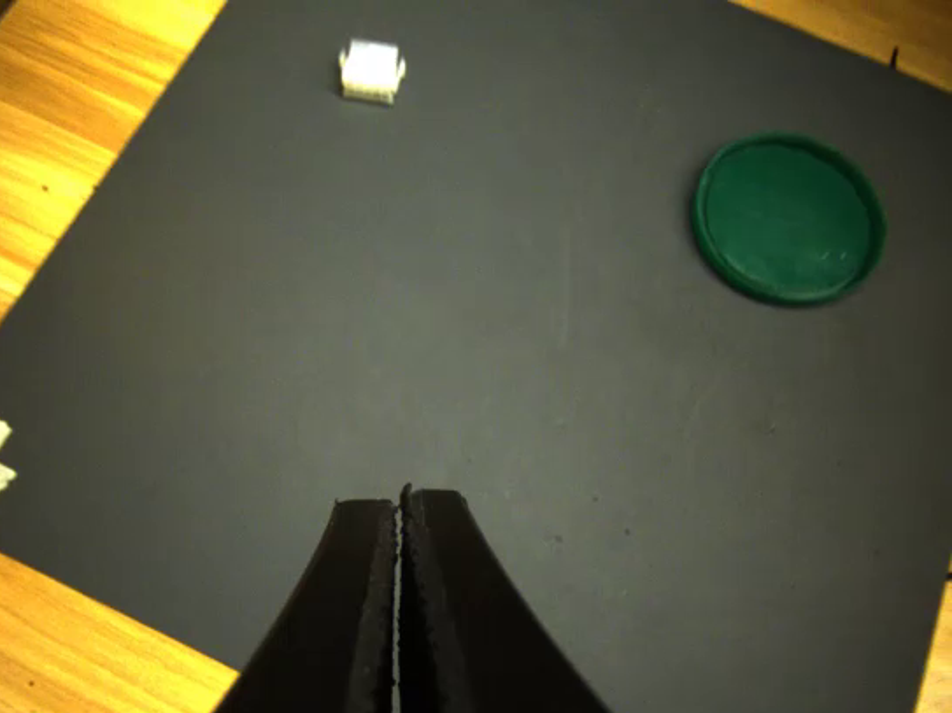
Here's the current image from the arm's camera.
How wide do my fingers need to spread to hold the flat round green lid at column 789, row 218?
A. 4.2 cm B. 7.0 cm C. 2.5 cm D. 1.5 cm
B
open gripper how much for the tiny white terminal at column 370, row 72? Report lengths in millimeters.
25 mm
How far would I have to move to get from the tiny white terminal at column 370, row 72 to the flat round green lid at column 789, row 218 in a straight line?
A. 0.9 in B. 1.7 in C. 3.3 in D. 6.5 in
D
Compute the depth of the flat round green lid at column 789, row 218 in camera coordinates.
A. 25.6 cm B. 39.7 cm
B
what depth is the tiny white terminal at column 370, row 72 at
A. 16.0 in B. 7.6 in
A
